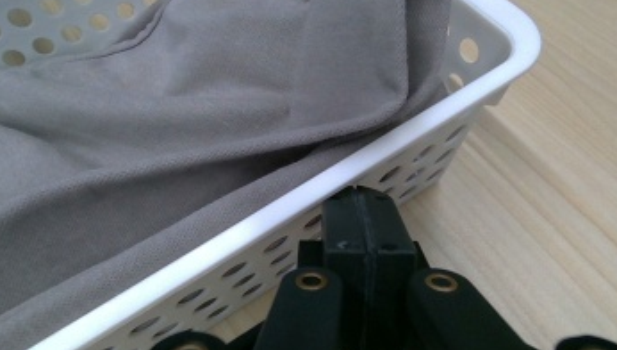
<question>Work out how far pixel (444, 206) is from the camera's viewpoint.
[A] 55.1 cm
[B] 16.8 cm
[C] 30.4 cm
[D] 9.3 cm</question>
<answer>B</answer>
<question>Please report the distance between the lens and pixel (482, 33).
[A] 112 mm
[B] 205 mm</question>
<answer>A</answer>
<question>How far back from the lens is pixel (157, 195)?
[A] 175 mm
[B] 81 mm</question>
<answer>A</answer>
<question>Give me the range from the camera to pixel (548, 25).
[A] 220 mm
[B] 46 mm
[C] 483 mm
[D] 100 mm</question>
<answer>A</answer>
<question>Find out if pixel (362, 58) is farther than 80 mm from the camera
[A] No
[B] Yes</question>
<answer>B</answer>
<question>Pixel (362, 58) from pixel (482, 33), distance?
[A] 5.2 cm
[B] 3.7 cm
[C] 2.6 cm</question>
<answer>B</answer>
